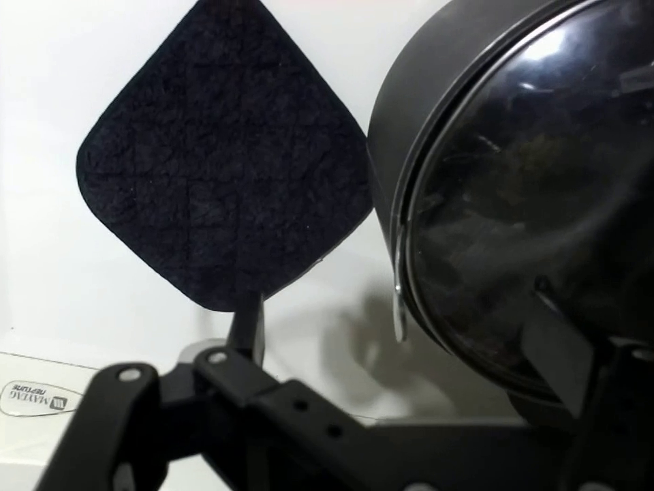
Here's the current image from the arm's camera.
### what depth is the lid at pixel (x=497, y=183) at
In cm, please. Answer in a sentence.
Relative to the camera, the lid at pixel (x=497, y=183) sits at a depth of 19.3 centimeters.

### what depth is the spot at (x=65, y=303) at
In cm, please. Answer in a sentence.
In camera coordinates, the spot at (x=65, y=303) has a depth of 35.6 centimeters.

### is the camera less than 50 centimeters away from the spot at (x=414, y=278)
yes

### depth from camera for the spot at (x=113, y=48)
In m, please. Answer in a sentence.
Looking through the camera, the spot at (x=113, y=48) is about 0.271 meters away.

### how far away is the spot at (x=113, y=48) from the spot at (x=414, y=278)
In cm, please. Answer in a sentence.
The straight-line distance between the spot at (x=414, y=278) and the spot at (x=113, y=48) is 20.5 centimeters.

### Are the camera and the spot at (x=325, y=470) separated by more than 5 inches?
no

